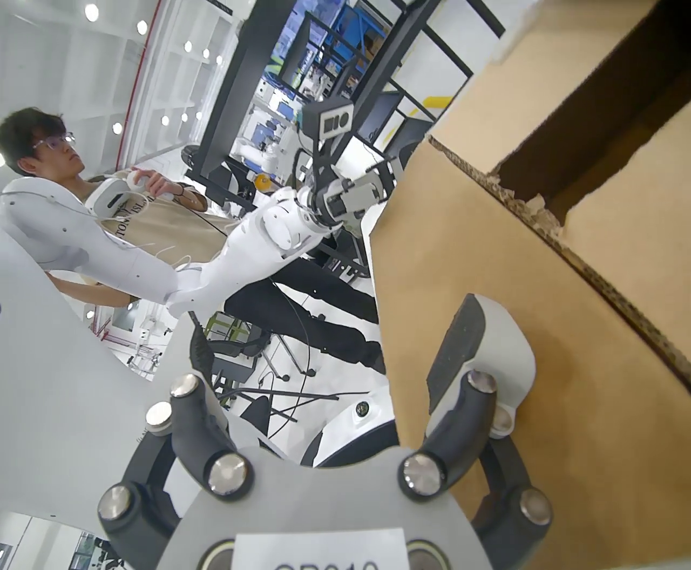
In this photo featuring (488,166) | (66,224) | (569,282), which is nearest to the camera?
(569,282)

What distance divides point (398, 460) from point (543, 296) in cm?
9.5

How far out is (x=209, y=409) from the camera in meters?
0.075

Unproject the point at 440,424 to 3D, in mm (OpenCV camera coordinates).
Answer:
(26, 36, 66)

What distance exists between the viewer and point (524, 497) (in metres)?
0.061

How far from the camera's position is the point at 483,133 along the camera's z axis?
0.581 feet

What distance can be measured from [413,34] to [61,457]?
102.4 centimetres

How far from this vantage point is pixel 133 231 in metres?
0.809

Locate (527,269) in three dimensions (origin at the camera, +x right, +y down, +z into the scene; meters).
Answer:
(0.088, -0.007, 0.117)

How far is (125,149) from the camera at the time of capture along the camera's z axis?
4844mm

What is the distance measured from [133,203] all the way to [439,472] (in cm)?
108.9

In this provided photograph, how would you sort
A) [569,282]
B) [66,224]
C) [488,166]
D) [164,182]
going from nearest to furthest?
1. [569,282]
2. [488,166]
3. [66,224]
4. [164,182]

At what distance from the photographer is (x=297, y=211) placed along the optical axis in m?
0.423

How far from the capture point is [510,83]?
0.172m

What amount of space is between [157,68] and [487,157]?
6546mm

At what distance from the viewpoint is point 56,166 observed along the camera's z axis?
0.761m

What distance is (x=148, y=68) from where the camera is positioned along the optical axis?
428.9 cm

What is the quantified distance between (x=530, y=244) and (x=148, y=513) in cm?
16.7

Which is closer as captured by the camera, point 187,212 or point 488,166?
point 488,166

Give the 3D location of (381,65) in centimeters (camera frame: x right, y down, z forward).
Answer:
(12.7, -63.3, 71.8)

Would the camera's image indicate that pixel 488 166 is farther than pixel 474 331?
Yes
